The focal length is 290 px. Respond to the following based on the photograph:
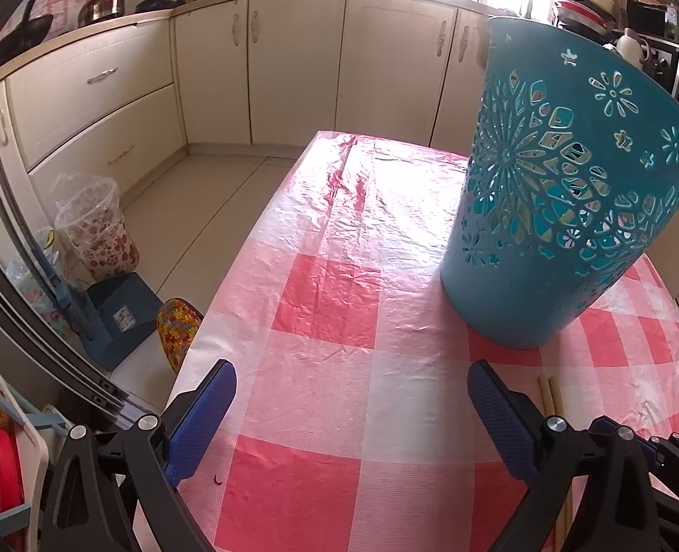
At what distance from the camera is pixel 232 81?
3.004ft

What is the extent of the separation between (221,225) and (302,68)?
65.0 centimetres

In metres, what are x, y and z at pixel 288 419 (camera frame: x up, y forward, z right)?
(-0.064, 0.116, -0.023)

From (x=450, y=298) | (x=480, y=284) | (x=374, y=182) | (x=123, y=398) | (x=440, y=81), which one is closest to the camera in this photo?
(x=480, y=284)

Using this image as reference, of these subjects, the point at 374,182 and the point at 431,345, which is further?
the point at 374,182

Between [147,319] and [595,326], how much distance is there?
81.8 cm

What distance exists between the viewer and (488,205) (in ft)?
0.384

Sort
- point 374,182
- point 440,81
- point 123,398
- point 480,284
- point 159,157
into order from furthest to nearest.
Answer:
point 159,157 > point 440,81 > point 123,398 > point 374,182 > point 480,284

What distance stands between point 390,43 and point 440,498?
43.35 inches

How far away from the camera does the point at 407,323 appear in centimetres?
15.8

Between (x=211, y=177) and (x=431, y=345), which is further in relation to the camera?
(x=211, y=177)

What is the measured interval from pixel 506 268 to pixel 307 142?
3.760ft

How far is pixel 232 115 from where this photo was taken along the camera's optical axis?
3.416 feet

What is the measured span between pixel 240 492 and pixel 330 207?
0.642ft

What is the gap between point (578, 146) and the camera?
0.065m

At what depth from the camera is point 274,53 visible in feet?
2.684

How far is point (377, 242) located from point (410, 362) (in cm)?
9.0

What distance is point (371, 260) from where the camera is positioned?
0.188 metres

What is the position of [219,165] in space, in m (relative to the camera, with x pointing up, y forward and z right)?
(0.499, 1.151, -0.545)

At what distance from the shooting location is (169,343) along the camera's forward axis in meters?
0.466

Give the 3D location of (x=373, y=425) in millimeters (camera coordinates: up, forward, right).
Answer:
(-68, 118, 15)

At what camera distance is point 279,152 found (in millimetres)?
1158

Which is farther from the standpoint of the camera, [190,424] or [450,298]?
[450,298]
